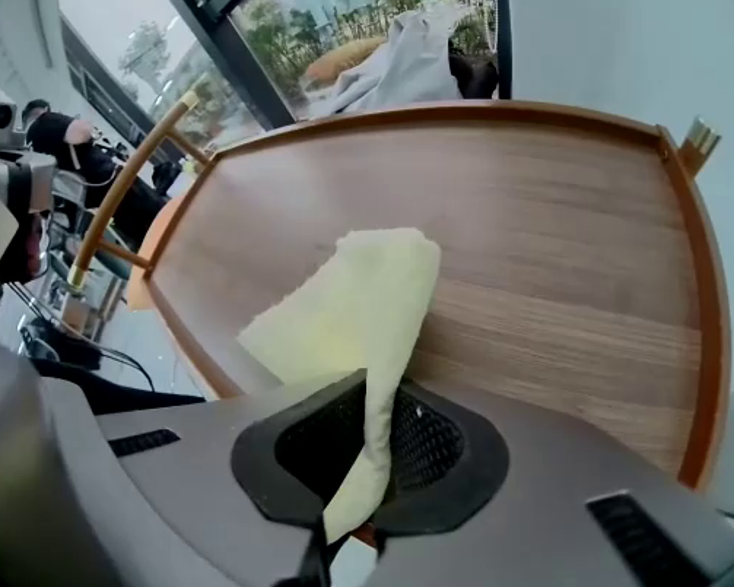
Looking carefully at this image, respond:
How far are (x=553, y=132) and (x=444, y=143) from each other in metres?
0.090

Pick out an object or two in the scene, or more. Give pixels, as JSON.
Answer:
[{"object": "cloth", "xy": [355, 308]}]

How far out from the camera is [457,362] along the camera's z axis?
0.335 ft

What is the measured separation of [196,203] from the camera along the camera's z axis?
31.7 cm

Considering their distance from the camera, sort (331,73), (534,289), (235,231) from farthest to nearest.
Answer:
(331,73) > (235,231) > (534,289)

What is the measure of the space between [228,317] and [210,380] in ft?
0.181

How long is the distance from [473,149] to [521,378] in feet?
0.510

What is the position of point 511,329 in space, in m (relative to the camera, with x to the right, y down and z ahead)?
(0.070, 0.019, 0.096)

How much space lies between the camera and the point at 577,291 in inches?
3.36

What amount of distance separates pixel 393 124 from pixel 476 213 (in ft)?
0.440

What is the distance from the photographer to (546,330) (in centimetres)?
8.8

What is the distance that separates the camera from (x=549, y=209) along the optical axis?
101mm

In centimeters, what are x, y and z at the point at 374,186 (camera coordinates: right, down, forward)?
(0.5, -8.4, 16.0)

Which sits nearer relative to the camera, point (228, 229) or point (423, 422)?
point (423, 422)

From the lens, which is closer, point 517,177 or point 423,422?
point 423,422

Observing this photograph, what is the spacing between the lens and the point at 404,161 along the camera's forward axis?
156 mm

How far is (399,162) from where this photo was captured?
158 mm

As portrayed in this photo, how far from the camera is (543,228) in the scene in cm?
10.0
